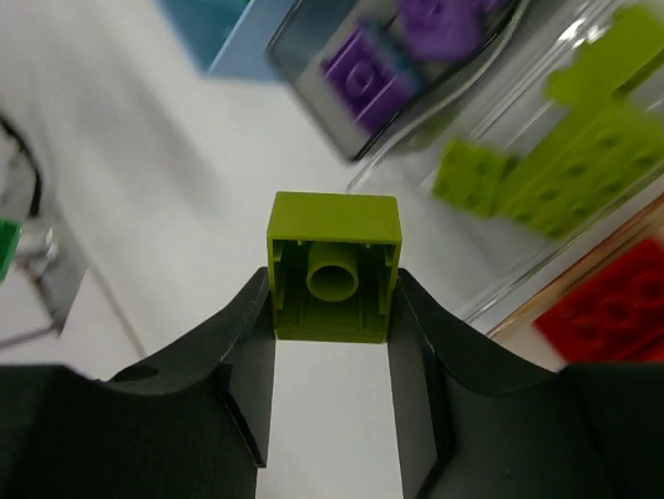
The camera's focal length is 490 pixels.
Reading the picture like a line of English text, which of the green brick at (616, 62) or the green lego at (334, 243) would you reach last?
The green brick.
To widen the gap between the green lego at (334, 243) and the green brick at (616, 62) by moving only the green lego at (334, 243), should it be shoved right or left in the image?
Left.
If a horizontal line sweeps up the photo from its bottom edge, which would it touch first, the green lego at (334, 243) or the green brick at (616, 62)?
The green lego.
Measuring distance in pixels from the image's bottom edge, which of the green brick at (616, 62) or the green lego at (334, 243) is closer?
The green lego.
